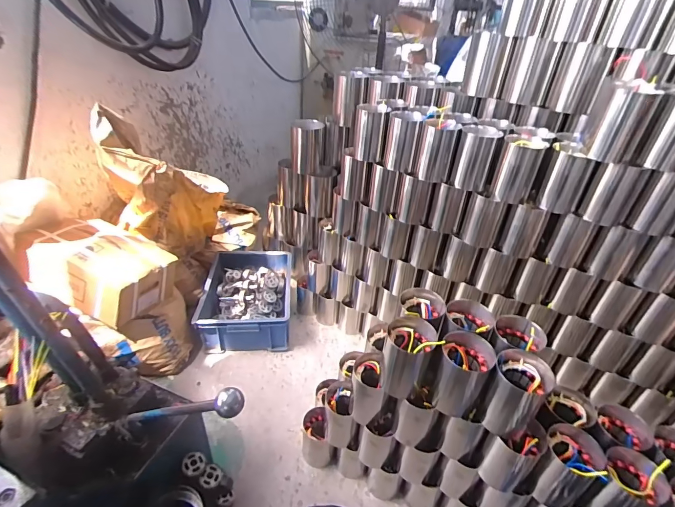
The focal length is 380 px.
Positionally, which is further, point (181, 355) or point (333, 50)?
point (333, 50)

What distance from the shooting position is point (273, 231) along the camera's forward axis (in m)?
1.536

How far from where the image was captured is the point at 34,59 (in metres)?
0.939

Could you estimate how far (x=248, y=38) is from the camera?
1.621 meters

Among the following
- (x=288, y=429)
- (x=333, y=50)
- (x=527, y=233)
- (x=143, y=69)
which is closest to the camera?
(x=527, y=233)

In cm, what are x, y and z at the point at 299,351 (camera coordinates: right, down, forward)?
(-12.7, 32.9, 127.1)

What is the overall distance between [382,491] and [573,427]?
17.52 inches

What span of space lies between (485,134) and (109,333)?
1057 mm

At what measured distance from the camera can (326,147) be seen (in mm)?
1356

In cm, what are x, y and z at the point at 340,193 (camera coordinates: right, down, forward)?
(0.8, -17.9, 113.7)

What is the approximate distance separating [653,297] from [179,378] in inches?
48.84

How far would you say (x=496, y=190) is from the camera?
0.877 metres

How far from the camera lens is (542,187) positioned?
2.754 ft

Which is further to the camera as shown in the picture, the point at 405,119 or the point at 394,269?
the point at 394,269

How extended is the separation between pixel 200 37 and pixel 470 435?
1.567m

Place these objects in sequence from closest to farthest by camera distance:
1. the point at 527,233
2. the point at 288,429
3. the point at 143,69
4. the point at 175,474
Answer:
the point at 175,474 < the point at 527,233 < the point at 288,429 < the point at 143,69

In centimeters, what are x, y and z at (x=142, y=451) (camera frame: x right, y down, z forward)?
(-36.3, 36.8, 70.5)

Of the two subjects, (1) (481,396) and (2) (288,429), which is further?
(2) (288,429)

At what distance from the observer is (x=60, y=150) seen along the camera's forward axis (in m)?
1.086

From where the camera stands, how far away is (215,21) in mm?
1455

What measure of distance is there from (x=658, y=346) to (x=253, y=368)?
1.072 m

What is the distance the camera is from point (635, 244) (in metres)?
0.815

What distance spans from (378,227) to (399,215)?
3.52 inches
